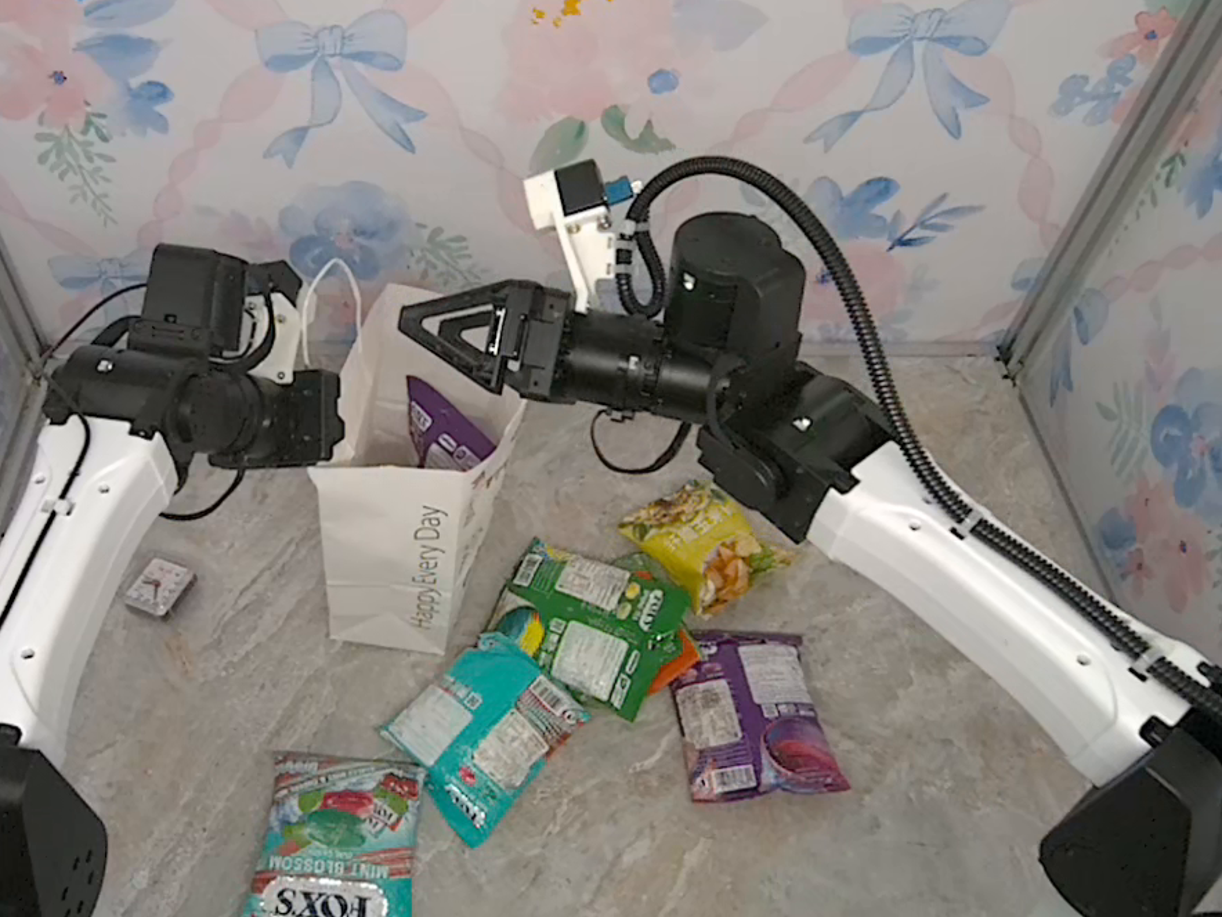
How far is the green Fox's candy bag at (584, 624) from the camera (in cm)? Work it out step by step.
Actual span ≈ 15.4 cm
Opposite edges: (508, 591), (661, 657)
Span in pixels = sqrt((661 - 508)^2 + (657 - 591)^2) = 167 px
Focal length ≈ 1030 px
Depth = focal length * actual span / span in pixels = 1030 * 15.4 / 167 = 95.0 cm
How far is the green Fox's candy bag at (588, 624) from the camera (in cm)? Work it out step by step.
Actual span ≈ 13.0 cm
Opposite edges: (561, 688), (615, 561)
Span in pixels = sqrt((615 - 561)^2 + (688 - 561)^2) = 138 px
Depth = focal length * actual span / span in pixels = 1030 * 13.0 / 138 = 97.0 cm
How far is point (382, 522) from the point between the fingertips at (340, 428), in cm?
8.2
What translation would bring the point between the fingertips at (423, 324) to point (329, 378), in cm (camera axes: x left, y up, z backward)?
6.8, -3.0, -5.6
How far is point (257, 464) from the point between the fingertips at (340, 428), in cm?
10.4
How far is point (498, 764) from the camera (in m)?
0.882
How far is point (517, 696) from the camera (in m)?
0.910
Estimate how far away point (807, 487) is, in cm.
54.0
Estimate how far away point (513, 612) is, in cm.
97.8
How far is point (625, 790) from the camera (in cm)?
89.8
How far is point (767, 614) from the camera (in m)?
1.011
